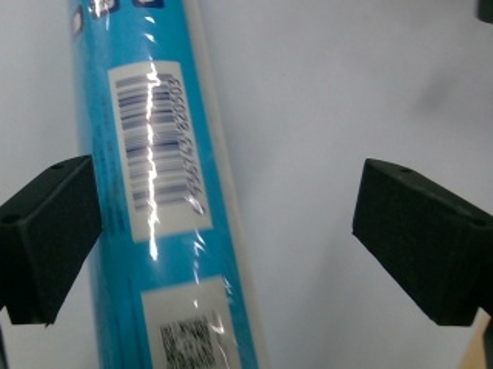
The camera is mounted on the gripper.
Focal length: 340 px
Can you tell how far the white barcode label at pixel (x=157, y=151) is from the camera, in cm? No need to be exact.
11 cm
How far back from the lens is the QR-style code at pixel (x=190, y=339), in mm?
97 mm
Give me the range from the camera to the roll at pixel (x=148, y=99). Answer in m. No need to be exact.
0.11 m
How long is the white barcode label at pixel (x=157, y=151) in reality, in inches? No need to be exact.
2 in
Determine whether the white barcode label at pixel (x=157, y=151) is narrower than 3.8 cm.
yes
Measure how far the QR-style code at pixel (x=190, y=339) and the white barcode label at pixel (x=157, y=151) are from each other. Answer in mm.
58 mm
